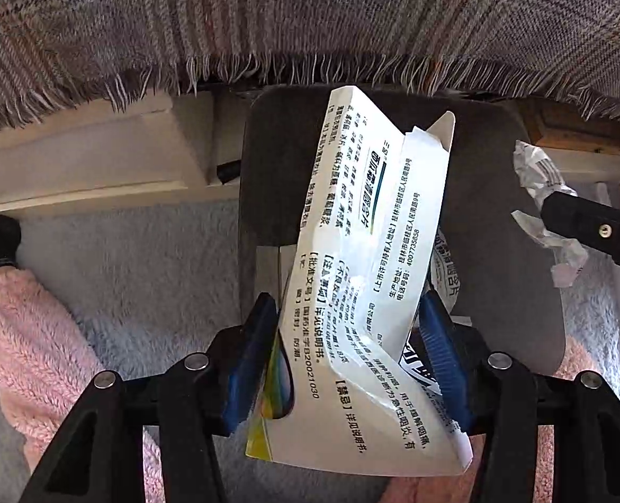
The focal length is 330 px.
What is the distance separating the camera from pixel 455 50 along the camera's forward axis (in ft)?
0.484

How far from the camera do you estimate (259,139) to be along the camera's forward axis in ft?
0.561

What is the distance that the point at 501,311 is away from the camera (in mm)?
168

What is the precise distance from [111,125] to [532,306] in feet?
1.133

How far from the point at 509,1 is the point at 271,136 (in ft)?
0.491

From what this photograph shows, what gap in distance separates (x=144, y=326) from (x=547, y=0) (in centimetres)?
48.4

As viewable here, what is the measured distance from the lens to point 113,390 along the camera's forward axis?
0.215 ft

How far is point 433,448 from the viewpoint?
0.067m

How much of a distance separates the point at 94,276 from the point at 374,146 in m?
0.418

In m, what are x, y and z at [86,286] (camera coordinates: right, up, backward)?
(-0.308, -0.056, -0.371)

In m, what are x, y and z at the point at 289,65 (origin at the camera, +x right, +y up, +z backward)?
(-0.014, 0.102, -0.159)

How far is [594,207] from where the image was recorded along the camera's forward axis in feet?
0.302

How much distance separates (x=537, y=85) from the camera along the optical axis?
0.175 metres

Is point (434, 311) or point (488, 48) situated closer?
point (434, 311)

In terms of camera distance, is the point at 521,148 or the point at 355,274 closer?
the point at 355,274

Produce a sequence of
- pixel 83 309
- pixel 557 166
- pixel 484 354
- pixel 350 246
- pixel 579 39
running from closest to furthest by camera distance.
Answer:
pixel 484 354 < pixel 350 246 < pixel 579 39 < pixel 83 309 < pixel 557 166

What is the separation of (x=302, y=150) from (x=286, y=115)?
2.5cm

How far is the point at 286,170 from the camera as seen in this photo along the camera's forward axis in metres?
0.169

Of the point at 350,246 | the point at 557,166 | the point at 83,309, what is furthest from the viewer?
the point at 557,166

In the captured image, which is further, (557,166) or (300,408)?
(557,166)

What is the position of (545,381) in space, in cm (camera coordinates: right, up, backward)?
(6.0, -3.7, -6.5)

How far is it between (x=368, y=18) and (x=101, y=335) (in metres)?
0.449

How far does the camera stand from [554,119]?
1.218 feet
